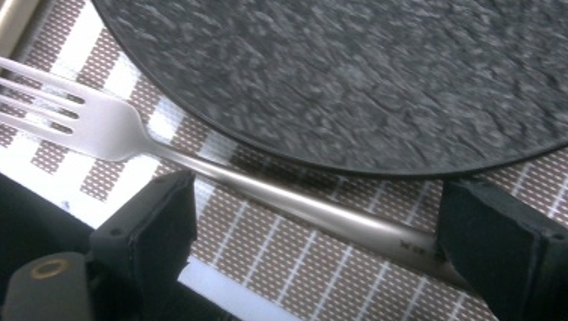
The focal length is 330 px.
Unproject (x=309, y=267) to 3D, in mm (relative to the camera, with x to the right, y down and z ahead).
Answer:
(9, 38, 115)

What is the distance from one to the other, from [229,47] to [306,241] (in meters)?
0.071

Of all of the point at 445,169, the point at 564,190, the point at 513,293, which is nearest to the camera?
the point at 513,293

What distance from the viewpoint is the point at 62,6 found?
0.128m

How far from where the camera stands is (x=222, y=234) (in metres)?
0.118

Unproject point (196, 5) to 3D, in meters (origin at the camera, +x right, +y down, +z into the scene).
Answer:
(-0.028, -0.051, 0.108)

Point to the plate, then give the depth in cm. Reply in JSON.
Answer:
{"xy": [359, 68], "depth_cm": 10.3}

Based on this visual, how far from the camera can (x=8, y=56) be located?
125mm

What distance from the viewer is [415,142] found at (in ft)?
0.306

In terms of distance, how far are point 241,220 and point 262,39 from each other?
6.2cm

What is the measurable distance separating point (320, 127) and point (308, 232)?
0.040 meters

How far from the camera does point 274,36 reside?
0.106 meters

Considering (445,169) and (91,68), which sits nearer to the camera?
(445,169)

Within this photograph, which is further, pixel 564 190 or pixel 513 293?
pixel 564 190

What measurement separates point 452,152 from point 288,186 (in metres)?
0.053

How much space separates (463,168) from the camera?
0.086 meters

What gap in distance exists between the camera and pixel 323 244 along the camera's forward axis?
0.379 feet

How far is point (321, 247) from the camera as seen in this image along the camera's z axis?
115 mm

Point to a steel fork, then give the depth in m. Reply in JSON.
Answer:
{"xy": [119, 128], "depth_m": 0.120}
